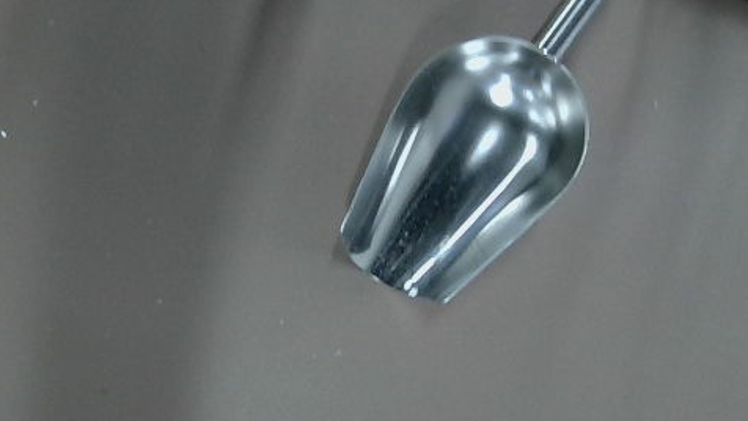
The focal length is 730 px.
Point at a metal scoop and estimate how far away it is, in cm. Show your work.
Pixel: (481, 145)
Endpoints: (472, 39), (583, 150)
Size in the image = sqrt((583 - 472)^2 + (150 - 39)^2) = 157 px
Actual size: about 8.1 cm
Distance = focal length * actual size / size in the image = 730 * 8.1 / 157 = 37.7 cm
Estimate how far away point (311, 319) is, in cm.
40.1
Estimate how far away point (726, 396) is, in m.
0.425
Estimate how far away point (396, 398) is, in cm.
40.8
